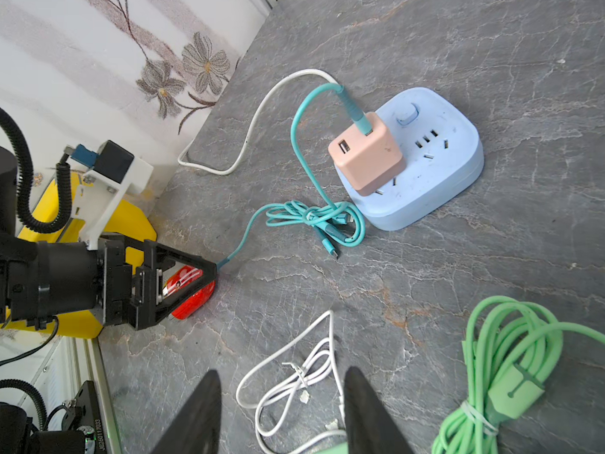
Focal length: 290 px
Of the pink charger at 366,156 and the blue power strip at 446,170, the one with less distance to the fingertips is the pink charger.
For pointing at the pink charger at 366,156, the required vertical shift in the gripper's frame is up.
